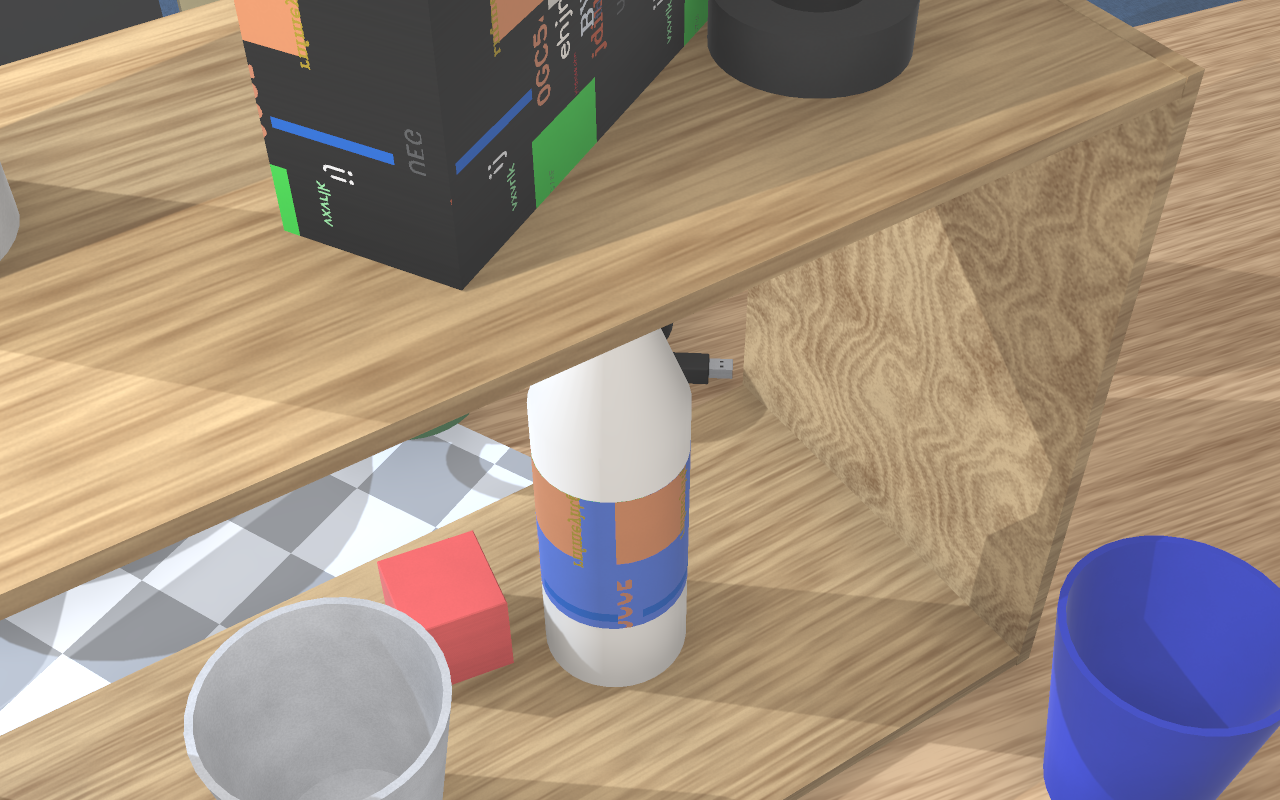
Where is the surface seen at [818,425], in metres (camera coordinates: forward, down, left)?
(0.695, 0.012, -0.083)

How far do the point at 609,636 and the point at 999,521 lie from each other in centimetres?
16.4

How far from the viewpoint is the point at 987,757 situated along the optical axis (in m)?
0.60

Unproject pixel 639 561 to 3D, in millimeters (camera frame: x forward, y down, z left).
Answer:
(561, 61, 0)

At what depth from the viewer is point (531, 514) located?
26.91 inches

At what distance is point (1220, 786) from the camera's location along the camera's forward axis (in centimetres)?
53.2

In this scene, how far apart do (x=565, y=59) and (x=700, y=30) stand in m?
0.09

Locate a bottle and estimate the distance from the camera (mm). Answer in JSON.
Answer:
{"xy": [614, 510], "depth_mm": 538}

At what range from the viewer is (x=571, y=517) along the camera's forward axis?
0.55 m

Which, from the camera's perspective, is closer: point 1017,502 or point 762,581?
point 1017,502

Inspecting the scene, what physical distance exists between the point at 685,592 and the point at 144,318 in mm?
304

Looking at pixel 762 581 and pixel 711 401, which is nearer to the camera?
pixel 762 581

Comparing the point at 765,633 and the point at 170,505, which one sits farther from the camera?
the point at 765,633

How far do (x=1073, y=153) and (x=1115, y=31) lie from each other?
0.152ft

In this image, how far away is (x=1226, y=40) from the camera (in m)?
0.99

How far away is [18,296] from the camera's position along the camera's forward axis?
362mm

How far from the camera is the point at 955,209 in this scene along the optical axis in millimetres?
544

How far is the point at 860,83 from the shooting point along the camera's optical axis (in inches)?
16.58
